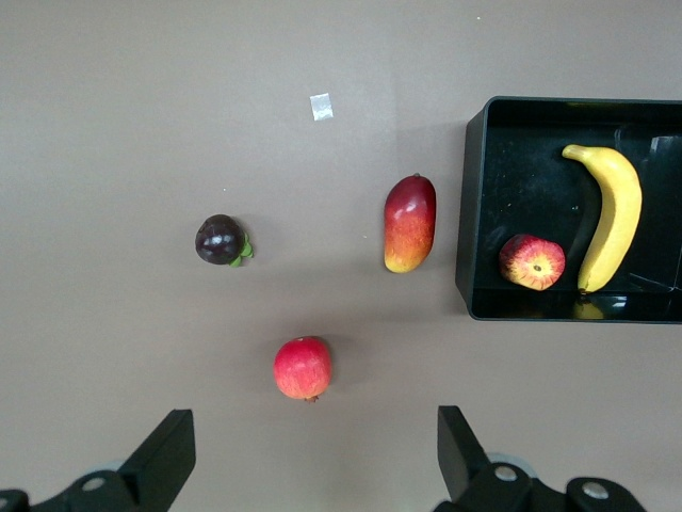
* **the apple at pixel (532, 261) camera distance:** 0.483 m
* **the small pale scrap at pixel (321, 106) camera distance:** 0.512 m
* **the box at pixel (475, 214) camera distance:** 0.446 m
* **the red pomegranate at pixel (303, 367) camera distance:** 0.510 m
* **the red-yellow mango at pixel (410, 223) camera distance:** 0.487 m
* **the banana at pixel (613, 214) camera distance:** 0.508 m
